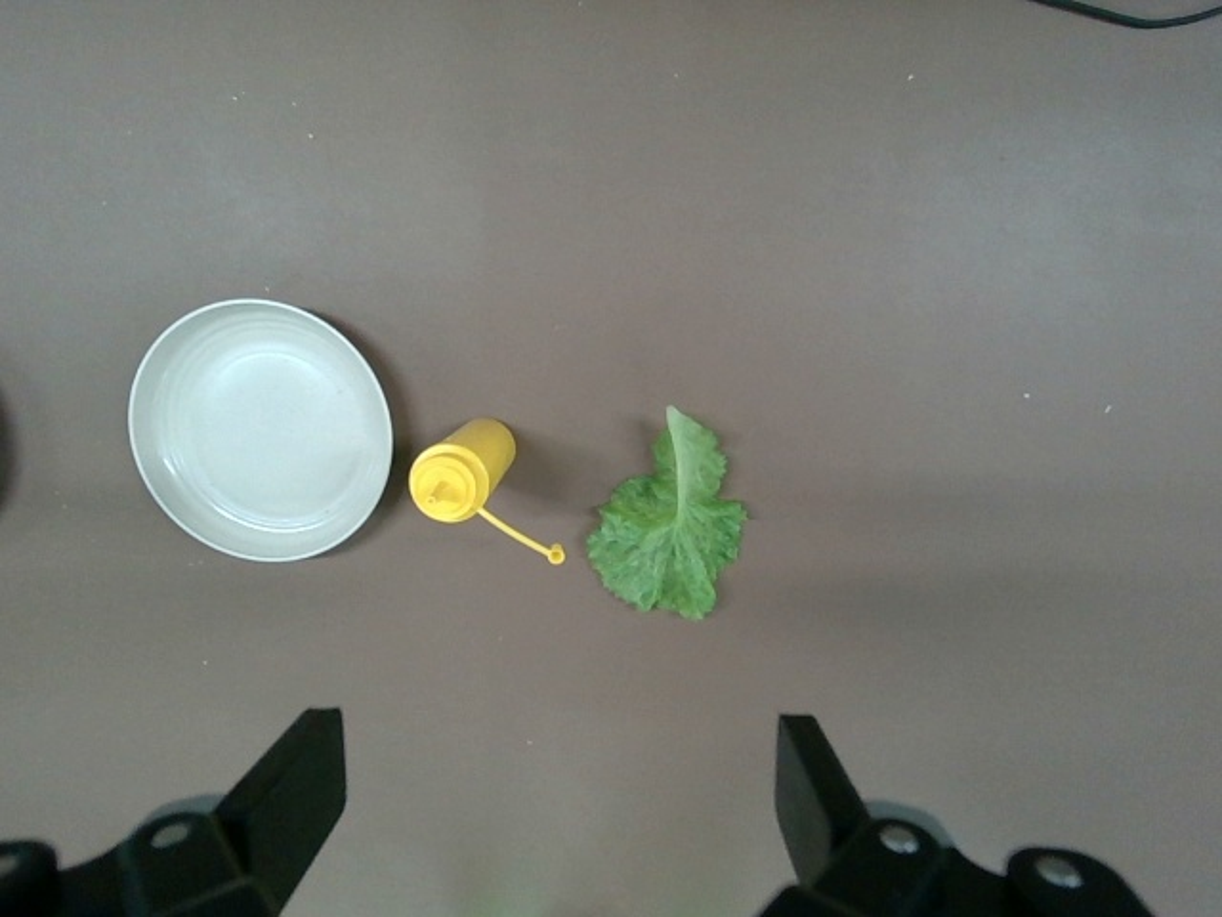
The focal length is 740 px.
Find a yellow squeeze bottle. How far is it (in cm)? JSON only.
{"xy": [455, 476], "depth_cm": 42.5}
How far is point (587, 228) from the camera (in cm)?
54.3
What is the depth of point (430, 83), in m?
0.524
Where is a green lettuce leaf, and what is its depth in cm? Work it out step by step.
Position in the image: (659, 549)
Edge pixels: (628, 601), (722, 455)
Apparent size = √((722 - 628)² + (601 - 455)²) = 174 px
Physical size ≈ 13.8 cm
Distance = focal length · physical size / apparent size = 740 · 13.8 / 174 = 58.7 cm
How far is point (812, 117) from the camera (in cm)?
52.7
